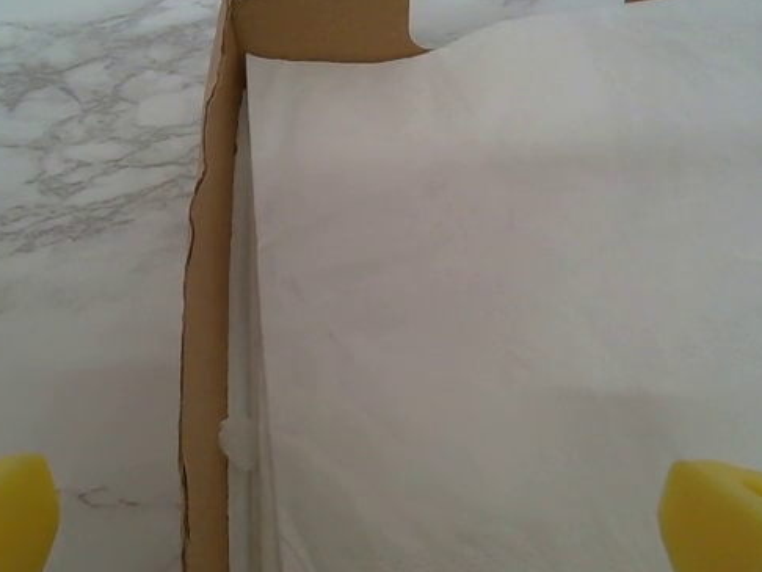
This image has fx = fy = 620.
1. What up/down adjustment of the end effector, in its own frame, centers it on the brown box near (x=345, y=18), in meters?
Up by 0.056 meters
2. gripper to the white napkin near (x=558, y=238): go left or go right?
Right
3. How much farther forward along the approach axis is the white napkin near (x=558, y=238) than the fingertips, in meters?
0.081 meters
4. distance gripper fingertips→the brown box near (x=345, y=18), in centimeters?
16.4 centimeters
